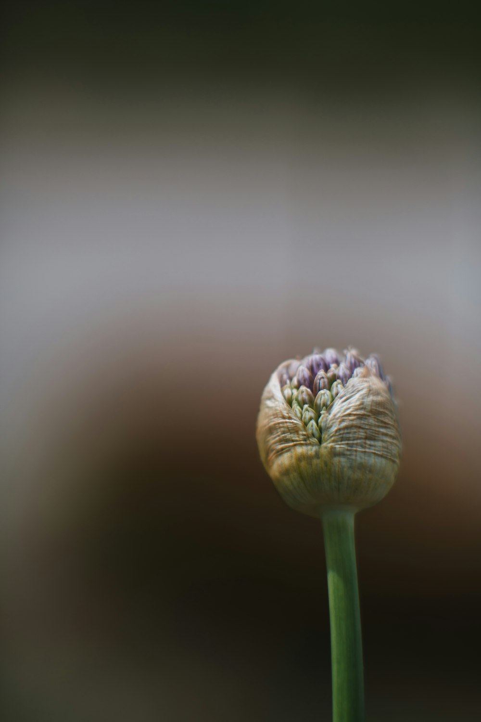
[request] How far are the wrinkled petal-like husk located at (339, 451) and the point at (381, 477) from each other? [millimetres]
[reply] 13 mm
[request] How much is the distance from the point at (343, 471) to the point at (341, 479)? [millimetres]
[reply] 2 mm
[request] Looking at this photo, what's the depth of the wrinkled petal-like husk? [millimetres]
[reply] 186 mm
